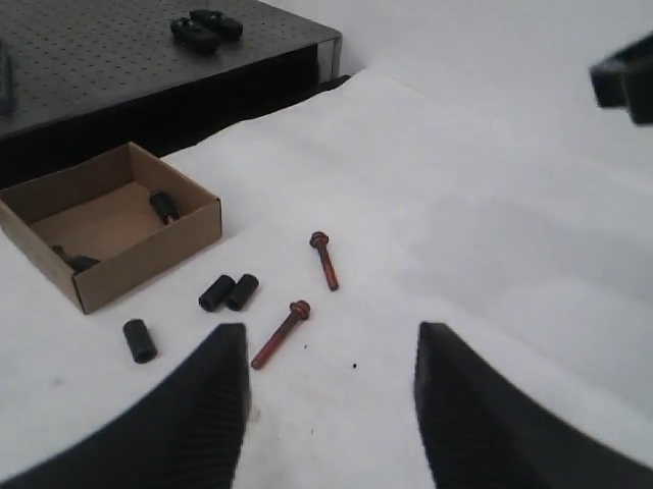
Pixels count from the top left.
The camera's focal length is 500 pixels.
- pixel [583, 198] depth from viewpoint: 24.8 inches
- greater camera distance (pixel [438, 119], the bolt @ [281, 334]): Pixel [438, 119]
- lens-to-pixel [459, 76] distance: 30.2 inches
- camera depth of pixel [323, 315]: 17.5 inches
